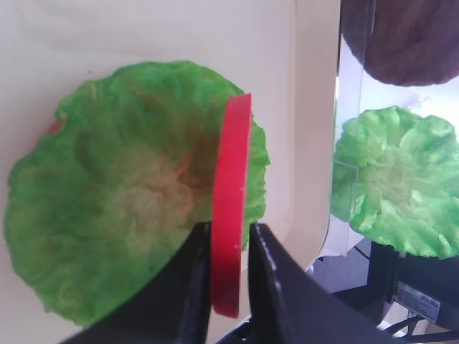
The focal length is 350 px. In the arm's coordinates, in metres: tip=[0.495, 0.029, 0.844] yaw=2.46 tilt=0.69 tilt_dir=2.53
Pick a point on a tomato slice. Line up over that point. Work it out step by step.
Tomato slice: at (231, 216)
Going straight down, the gripper lands at: (166, 195)
Gap right in the image ≈ -0.016 m, ignoring height (the point only appears right of the landing spot because of the viewpoint)
Gap up in the image ≈ 0.022 m, ignoring height (the point only appears below the landing spot because of the viewpoint)
Image right, in the arm's axes = (cos(yaw), sin(yaw)) = (cos(2.46), sin(2.46)) = (-0.777, 0.630)
Image up, in the arm's axes = (-sin(yaw), cos(yaw)) = (-0.630, -0.777)
Move = gap right × image right + gap up × image up = -0.016 × (-0.777, 0.630) + 0.022 × (-0.630, -0.777) = (-0.001, -0.027) m
New position = tip + move = (0.495, 0.029) + (-0.001, -0.027) = (0.494, 0.002) m
Distance to move = √((-0.001)² + (-0.027)²) = 0.027 m
Lined up before moving (within 0.02 m)? 0.027 ≥ 0.02, so no
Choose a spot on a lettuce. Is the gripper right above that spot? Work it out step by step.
Lettuce: at (122, 208)
Going straight down, the gripper lands at: (166, 195)
Gap right in the image ≈ -0.019 m
Gap up in the image ≈ 0.000 m
Image right, in the arm's axes = (cos(yaw), sin(yaw)) = (cos(2.46), sin(2.46)) = (-0.777, 0.630)
Image up, in the arm's axes = (-sin(yaw), cos(yaw)) = (-0.630, -0.777)
Move = gap right × image right + gap up × image up = -0.019 × (-0.777, 0.630) + 0.000 × (-0.630, -0.777) = (0.015, -0.012) m
New position = tip + move = (0.495, 0.029) + (0.015, -0.012) = (0.510, 0.017) m
Distance to move = √(0.015² + (-0.012)²) = 0.019 m
Lined up (within 0.02 m)? 0.019 < 0.02, so yes
